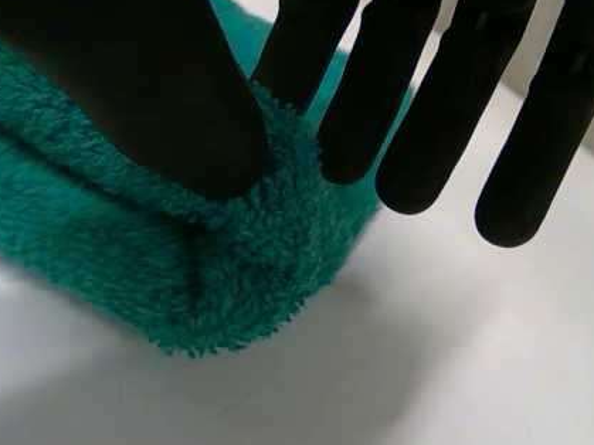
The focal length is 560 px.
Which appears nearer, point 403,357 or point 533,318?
point 403,357

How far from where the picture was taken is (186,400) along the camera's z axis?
5.01 inches

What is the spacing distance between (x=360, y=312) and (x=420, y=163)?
0.066 meters

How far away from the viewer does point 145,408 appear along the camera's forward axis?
0.397 feet

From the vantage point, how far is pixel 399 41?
0.133m

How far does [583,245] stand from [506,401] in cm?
18.7

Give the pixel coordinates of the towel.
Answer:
(58,204)

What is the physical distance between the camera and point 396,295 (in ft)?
0.643

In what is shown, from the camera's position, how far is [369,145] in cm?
13.6

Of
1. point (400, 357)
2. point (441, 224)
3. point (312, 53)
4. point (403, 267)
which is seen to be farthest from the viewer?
point (441, 224)

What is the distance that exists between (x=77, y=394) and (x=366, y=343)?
84 millimetres

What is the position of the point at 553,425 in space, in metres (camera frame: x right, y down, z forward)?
(0.086, 0.068, 0.180)

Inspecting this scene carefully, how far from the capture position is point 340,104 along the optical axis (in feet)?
0.447

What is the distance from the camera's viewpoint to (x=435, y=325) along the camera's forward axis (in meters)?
0.193

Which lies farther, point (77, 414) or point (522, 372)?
point (522, 372)

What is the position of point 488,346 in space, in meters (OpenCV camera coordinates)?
(0.069, 0.045, 0.198)

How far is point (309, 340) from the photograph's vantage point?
6.27 inches

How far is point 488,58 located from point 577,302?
7.16 inches
